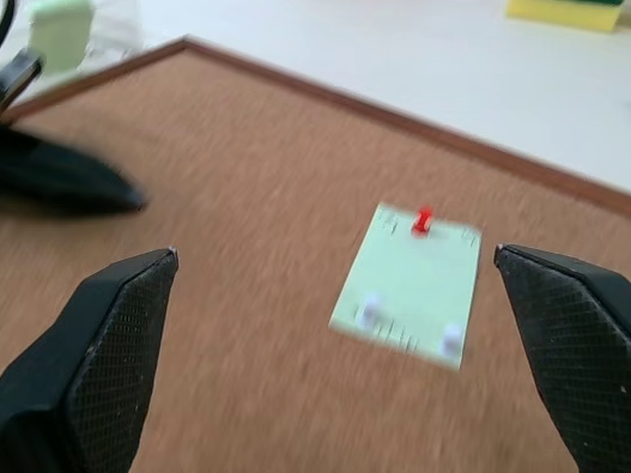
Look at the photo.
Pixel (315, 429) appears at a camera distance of 15.3 centimeters.
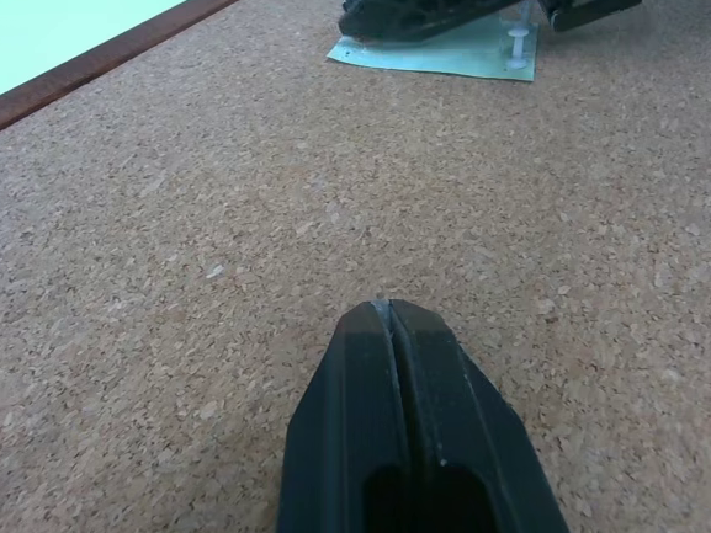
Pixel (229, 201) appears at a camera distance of 13.3 centimeters.
